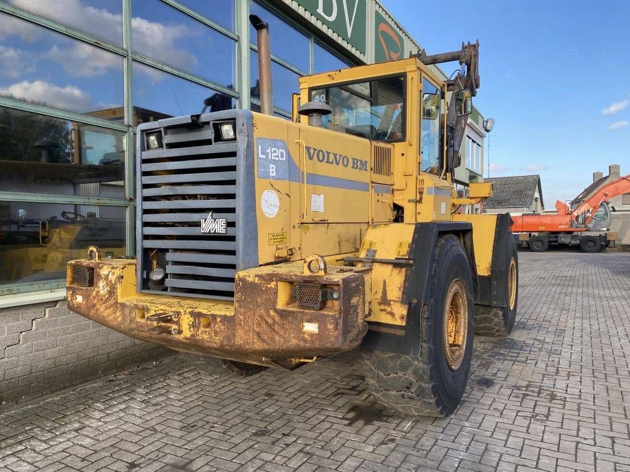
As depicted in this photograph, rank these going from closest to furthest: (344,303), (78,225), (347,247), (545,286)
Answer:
(344,303) < (347,247) < (78,225) < (545,286)

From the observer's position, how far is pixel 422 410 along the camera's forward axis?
3387 millimetres

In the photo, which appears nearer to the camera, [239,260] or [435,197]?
[239,260]

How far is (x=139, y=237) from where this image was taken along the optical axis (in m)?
3.62

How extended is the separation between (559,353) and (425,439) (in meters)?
3.08

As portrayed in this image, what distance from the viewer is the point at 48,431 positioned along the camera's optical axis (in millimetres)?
3594

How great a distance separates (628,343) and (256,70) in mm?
6685

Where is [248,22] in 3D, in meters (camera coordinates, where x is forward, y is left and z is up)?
(7.20, 1.03, 3.33)

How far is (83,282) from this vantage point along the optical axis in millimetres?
3697

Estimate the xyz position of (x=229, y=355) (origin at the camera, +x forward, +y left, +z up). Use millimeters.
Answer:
(3143, 583, -813)

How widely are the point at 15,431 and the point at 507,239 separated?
546 cm

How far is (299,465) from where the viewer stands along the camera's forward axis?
9.92 feet

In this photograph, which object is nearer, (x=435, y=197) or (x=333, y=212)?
(x=333, y=212)

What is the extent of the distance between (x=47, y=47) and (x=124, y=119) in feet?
3.34

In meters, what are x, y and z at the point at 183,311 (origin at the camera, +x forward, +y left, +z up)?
(3.12, 0.88, -0.51)

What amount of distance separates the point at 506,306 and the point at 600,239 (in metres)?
22.3

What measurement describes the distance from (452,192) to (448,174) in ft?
1.23

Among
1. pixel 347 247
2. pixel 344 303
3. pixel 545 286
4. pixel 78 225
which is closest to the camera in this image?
pixel 344 303

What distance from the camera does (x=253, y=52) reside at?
7473mm

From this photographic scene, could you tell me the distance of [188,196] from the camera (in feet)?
11.2

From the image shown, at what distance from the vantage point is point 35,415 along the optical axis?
3898 millimetres

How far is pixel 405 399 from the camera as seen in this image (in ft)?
11.1

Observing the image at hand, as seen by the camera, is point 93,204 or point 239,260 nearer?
point 239,260
